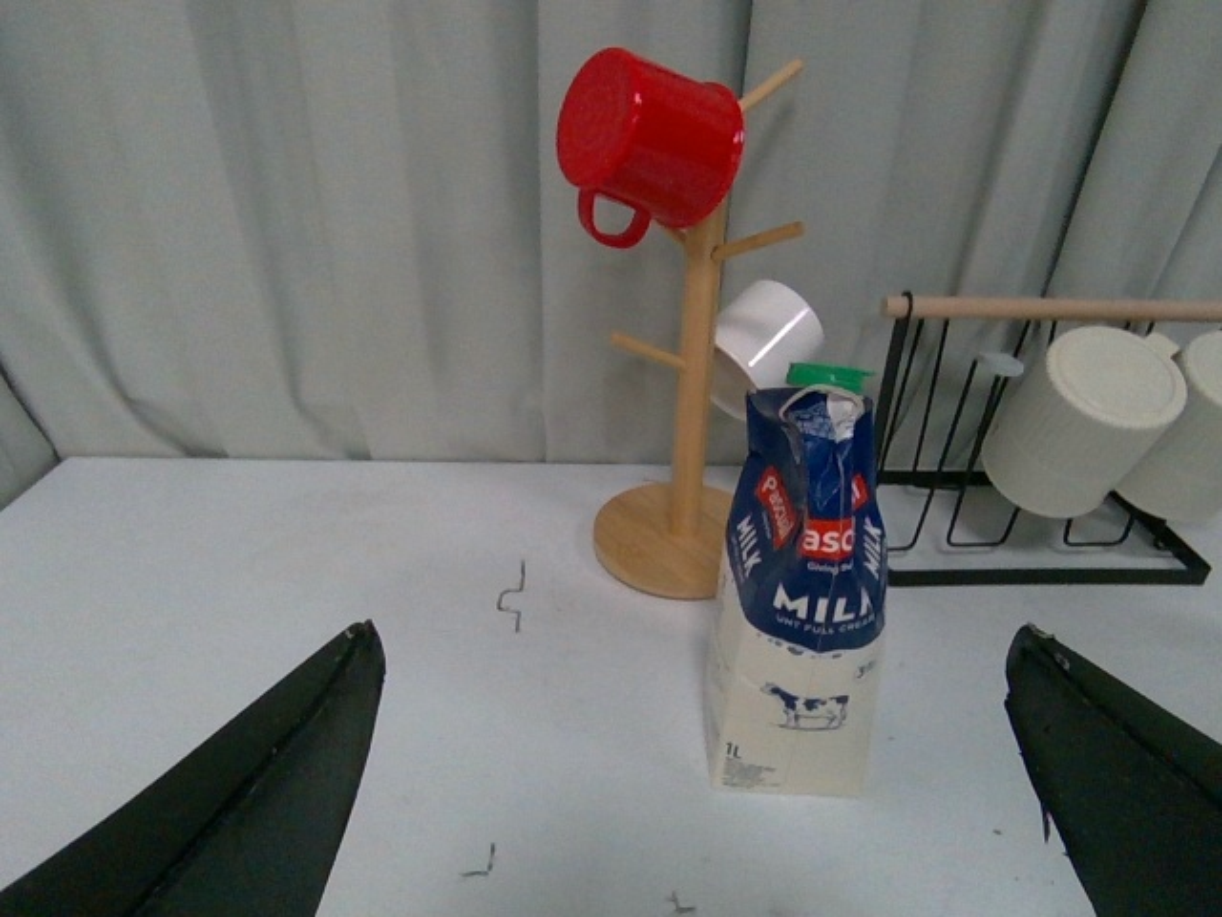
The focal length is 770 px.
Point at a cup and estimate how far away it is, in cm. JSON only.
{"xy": [646, 134], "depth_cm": 35.0}
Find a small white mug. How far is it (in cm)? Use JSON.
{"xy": [770, 329], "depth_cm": 47.6}
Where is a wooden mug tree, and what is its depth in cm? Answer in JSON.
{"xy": [659, 533], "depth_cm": 53.0}
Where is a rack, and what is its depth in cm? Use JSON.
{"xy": [957, 520], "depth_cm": 56.6}
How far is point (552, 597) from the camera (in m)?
0.50
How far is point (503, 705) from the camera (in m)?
0.42
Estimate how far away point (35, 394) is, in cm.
58.9
